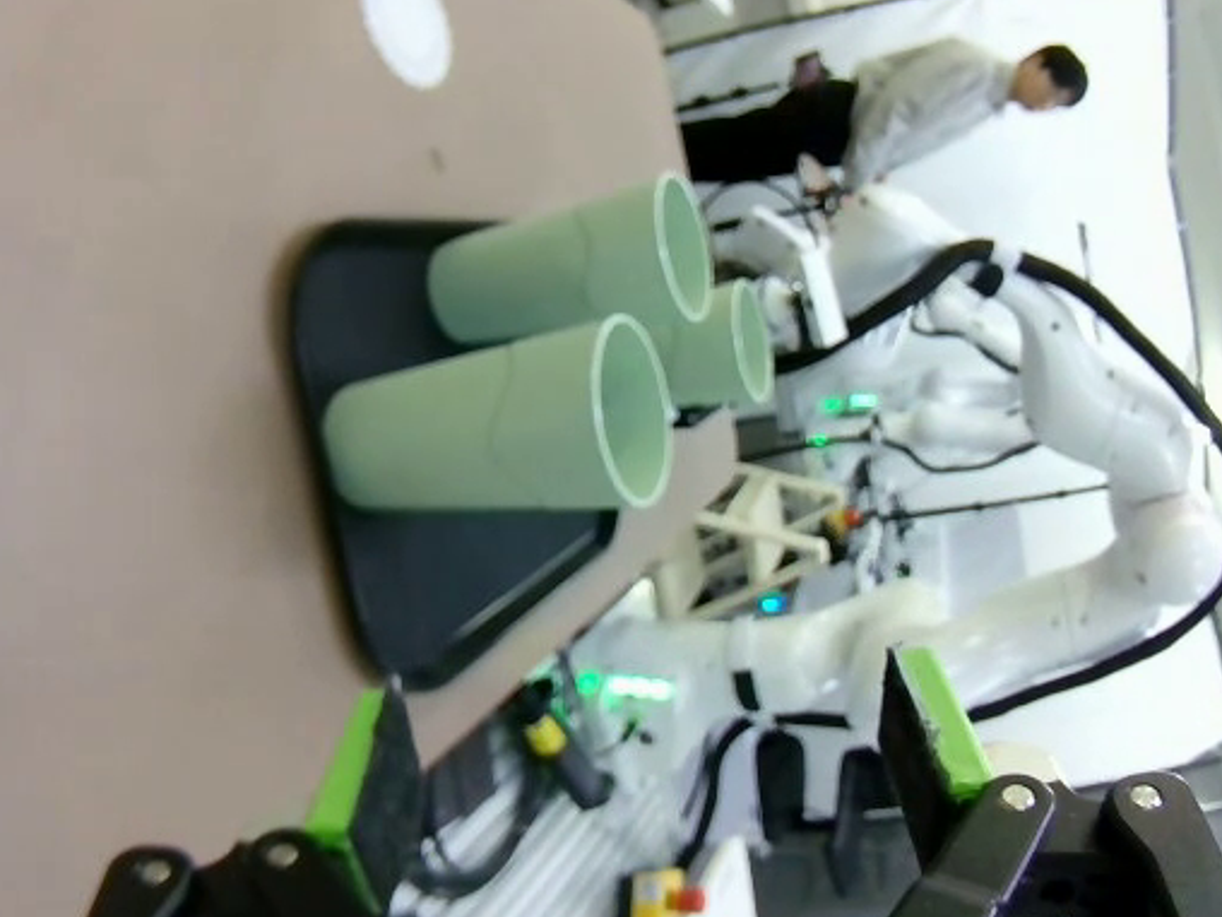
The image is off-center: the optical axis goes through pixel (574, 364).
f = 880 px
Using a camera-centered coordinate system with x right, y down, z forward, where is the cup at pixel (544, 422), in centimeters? (-1.4, 2.3, 36.5)
